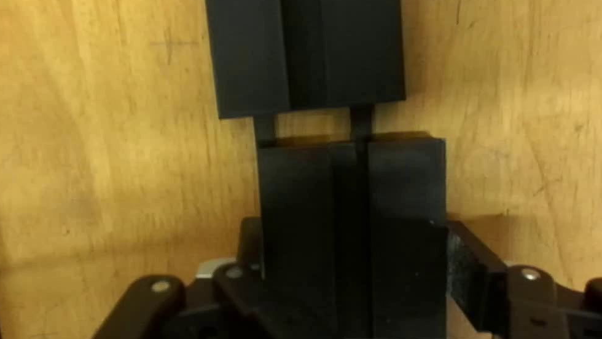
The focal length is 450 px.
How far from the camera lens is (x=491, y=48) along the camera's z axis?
162 mm

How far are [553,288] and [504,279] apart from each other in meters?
0.01

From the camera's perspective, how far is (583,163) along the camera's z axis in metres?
0.17

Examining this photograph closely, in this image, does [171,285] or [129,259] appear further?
[129,259]

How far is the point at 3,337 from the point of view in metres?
0.18

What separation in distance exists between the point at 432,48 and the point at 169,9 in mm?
96

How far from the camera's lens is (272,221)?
15.5 centimetres

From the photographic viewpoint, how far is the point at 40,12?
167 millimetres

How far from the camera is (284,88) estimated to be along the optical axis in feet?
0.49

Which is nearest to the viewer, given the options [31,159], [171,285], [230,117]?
[171,285]

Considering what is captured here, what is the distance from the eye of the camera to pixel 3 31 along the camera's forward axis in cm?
16.8

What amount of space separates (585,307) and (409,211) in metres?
0.06

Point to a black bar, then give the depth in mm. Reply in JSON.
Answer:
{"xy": [408, 191], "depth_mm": 154}

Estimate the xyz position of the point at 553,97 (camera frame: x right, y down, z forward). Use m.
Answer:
(0.087, -0.025, 0.164)

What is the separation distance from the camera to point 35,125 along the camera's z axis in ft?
0.57

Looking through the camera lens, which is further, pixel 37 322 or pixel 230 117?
pixel 37 322

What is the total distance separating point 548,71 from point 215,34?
4.52 inches

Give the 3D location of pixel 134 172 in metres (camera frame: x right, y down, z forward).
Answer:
(-0.066, 0.001, 0.174)
